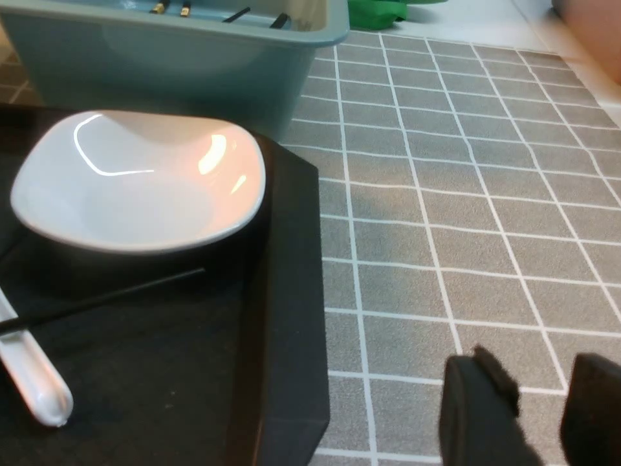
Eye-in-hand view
<question>camera to the spot at pixel column 6, row 436 distance pls
Spell it out.</question>
<answer>Nine inches</answer>
<question>how far the spot at pixel column 332, row 366 from the spot at pixel column 6, row 436
Spell it out.</question>
<answer>Six inches</answer>
<question>Estimate, in the real 3D scene, the distance from the spot at pixel column 11, row 357 to the spot at pixel column 511, row 200. Spell it out.</question>
<answer>Thirteen inches</answer>
<question>The spot at pixel column 511, row 200 is how far from the camera? Spell it out.</question>
<answer>Seventeen inches</answer>
<question>In terms of distance to the camera, which is greater: the spot at pixel column 26, row 310 or the spot at pixel column 209, row 145?</question>
<answer>The spot at pixel column 209, row 145</answer>
<question>Is the distance from the camera to the spot at pixel column 11, row 357 smaller than the distance from the camera to the spot at pixel column 332, row 366?</question>
<answer>Yes</answer>
<question>Tell me the distance between the camera and the spot at pixel column 147, row 247. Spell it out.</question>
<answer>Eleven inches</answer>
<question>In the actual world, the spot at pixel column 147, row 247 is how far from the spot at pixel column 209, row 145? Spell it out.</question>
<answer>Four inches</answer>
